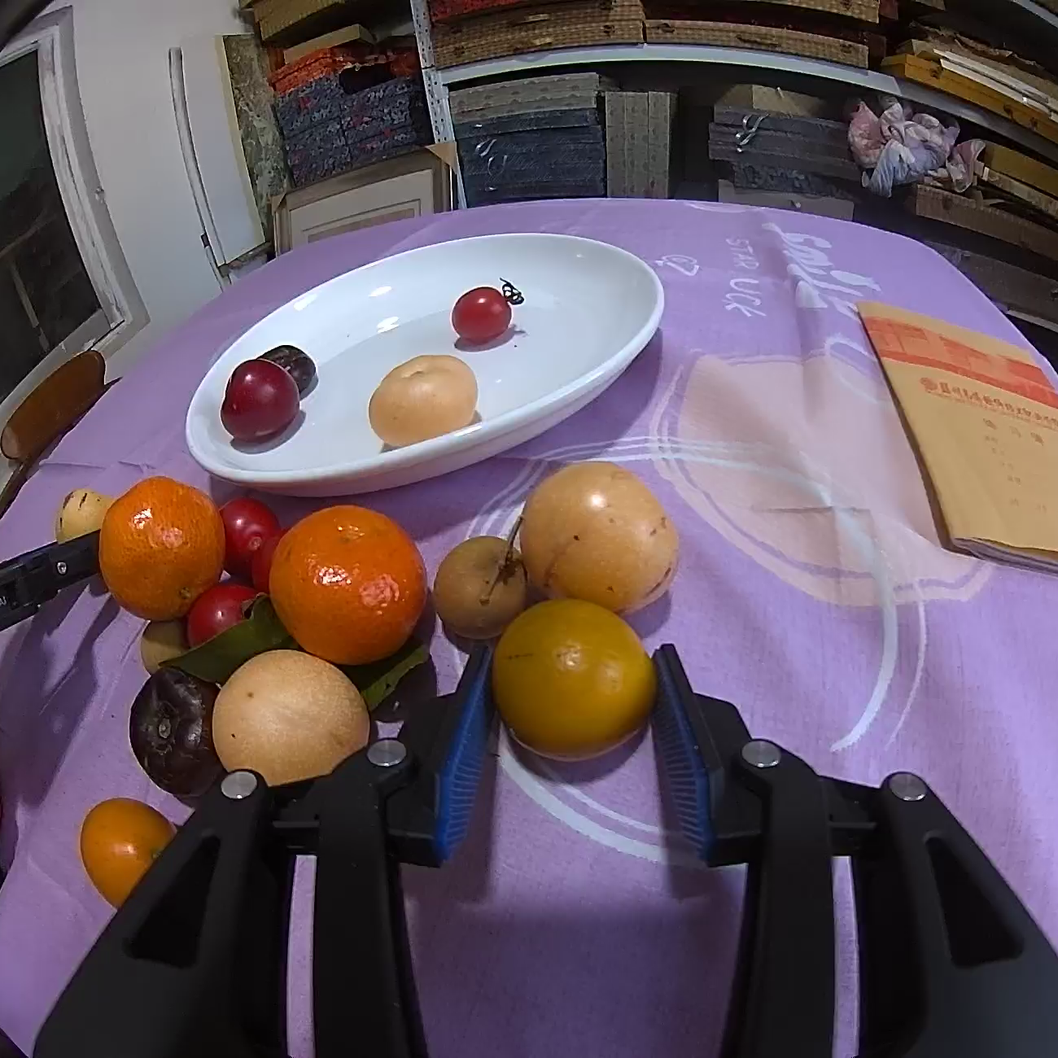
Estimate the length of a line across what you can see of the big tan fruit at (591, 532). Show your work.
Real size ≈ 4.1 cm
Edge pixels: (522, 515), (678, 554)
Apparent size = √((678 - 522)² + (554 - 515)²) = 161 px
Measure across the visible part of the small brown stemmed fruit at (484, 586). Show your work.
Real size ≈ 2.7 cm
Edge pixels: (437, 614), (522, 565)
Apparent size = √((522 - 437)² + (614 - 565)²) = 98 px
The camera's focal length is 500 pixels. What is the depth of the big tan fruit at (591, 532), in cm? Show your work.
Depth = focal length × real size / apparent size = 500 × 4.1 / 161 = 12.7 cm
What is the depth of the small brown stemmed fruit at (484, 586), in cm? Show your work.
Depth = focal length × real size / apparent size = 500 × 2.7 / 98 = 13.8 cm
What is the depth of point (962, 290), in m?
0.323
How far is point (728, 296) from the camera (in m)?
0.288
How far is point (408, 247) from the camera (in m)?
0.443
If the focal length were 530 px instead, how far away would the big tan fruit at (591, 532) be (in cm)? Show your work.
Depth = focal length × real size / apparent size = 530 × 4.1 / 161 = 13.5 cm
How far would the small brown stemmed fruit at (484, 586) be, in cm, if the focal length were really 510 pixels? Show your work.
Depth = focal length × real size / apparent size = 510 × 2.7 / 98 = 14.1 cm
